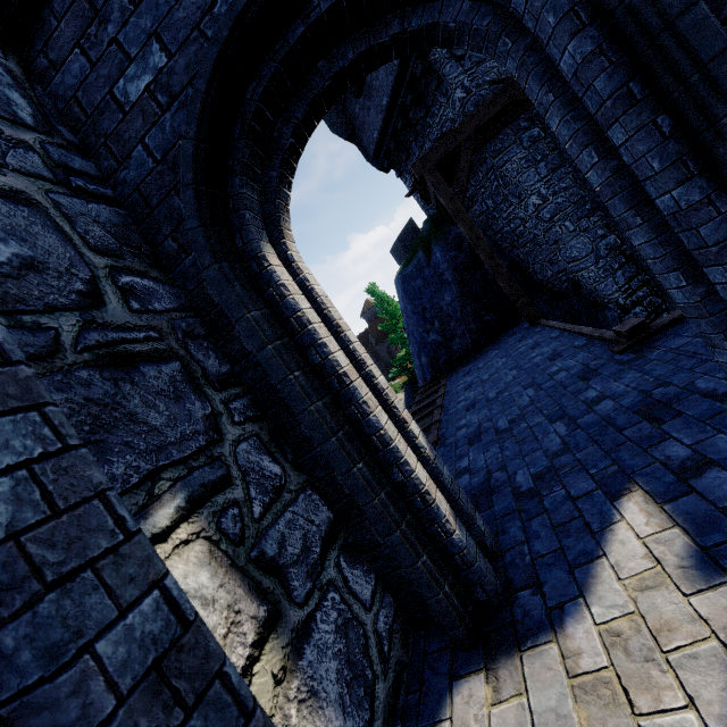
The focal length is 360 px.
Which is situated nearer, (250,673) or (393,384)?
(250,673)

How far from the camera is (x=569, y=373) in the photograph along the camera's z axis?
4621 millimetres

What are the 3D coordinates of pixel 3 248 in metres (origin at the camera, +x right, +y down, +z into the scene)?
(-1.49, -0.48, 1.50)

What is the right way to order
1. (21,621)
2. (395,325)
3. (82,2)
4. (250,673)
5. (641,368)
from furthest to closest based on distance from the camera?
(395,325) → (641,368) → (82,2) → (250,673) → (21,621)

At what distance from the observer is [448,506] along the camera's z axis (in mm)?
2211

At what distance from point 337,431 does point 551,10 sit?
7.10 ft

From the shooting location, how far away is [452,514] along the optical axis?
2.20 m

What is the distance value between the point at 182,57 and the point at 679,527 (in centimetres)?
366

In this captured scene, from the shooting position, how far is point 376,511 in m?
1.92

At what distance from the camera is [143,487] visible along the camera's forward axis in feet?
4.62

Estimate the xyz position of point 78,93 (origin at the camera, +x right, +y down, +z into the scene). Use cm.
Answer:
(-179, -170, 229)

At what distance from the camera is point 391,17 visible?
6.72 ft

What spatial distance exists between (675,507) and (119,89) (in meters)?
3.97

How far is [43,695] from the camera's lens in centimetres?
50

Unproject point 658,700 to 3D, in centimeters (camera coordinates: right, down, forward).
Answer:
(102, 117, 126)

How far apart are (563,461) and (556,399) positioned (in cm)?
141

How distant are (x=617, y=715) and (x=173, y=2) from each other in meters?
3.91

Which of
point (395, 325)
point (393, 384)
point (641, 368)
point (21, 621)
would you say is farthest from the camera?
point (393, 384)

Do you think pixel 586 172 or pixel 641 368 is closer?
pixel 586 172

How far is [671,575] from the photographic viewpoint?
63.4 inches

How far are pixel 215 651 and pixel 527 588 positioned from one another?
1.95 m

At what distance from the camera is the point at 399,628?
2.18m

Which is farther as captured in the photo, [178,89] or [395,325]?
[395,325]
